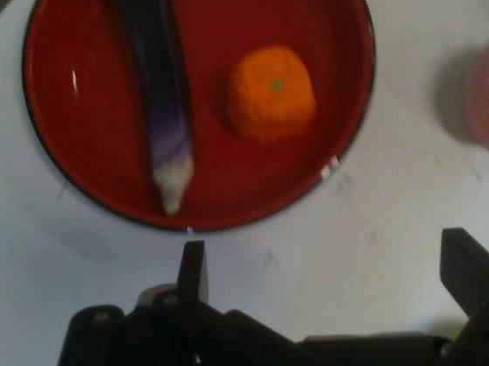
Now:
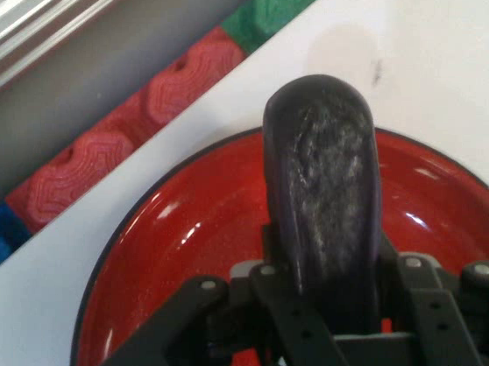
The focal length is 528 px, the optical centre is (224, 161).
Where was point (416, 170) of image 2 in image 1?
out of view
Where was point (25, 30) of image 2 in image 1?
out of view
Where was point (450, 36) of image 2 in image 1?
out of view
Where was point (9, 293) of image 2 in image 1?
out of view
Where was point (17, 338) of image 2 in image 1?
out of view
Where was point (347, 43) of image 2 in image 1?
out of view
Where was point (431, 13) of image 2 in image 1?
out of view
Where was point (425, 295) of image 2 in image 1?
on the gripper
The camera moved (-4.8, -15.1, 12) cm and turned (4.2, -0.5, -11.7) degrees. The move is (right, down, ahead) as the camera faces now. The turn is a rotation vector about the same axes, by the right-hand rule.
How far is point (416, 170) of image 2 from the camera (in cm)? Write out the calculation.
Same point in image 1: out of view, so can't triangulate
Depth by eye ≈ 28.9 cm
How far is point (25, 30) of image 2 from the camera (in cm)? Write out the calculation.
Same point in image 1: out of view, so can't triangulate
Depth by eye ≈ 35.4 cm
